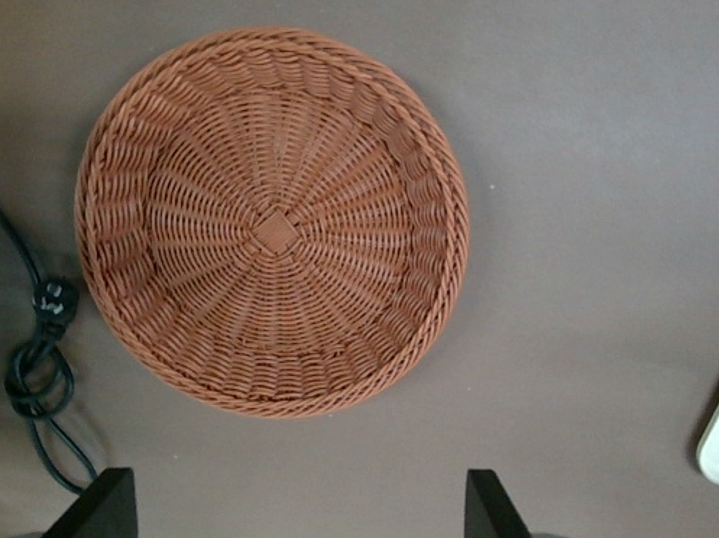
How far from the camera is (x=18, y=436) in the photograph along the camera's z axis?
0.527m

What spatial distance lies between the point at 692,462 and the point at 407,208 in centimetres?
36.4

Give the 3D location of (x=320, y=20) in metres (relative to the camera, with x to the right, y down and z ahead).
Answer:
(-0.029, -0.184, 0.425)

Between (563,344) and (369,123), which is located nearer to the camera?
(369,123)

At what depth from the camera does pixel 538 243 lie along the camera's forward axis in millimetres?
467

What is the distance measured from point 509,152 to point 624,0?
13.0 centimetres

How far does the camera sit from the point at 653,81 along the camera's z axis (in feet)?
1.420

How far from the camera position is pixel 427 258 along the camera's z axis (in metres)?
0.436

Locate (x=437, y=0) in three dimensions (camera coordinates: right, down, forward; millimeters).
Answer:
(57, -196, 420)

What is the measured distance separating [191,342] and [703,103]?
446 millimetres

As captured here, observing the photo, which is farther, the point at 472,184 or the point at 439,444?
the point at 439,444

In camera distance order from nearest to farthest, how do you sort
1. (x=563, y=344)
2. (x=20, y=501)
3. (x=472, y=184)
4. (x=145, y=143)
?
(x=145, y=143)
(x=472, y=184)
(x=563, y=344)
(x=20, y=501)

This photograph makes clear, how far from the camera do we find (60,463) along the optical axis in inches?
21.07

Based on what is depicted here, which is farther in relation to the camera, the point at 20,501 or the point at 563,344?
the point at 20,501

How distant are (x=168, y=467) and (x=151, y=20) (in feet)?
1.302

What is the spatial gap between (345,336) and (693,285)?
296 millimetres

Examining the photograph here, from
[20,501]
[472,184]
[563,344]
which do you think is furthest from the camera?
[20,501]

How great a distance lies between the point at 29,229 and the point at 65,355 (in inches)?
4.63

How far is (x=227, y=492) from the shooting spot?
540mm

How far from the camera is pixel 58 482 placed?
533mm

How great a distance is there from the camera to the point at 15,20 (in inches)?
16.89

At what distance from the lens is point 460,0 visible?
1.378 ft

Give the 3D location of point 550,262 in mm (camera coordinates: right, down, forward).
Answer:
(159, -5, 471)
